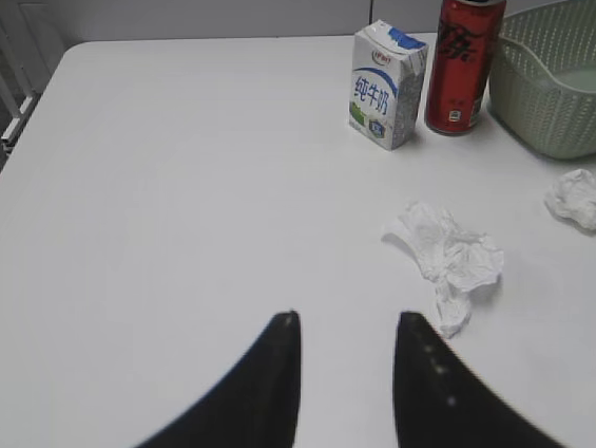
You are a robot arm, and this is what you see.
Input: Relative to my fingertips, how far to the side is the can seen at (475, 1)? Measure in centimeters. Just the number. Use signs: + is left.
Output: -11.5
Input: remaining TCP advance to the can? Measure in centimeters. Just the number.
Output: 39.3
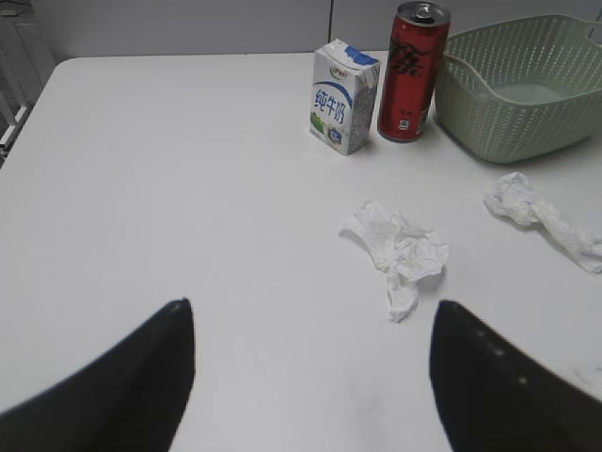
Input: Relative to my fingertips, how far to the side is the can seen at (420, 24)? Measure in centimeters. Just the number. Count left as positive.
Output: -11.0
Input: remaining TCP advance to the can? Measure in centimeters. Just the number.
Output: 39.1
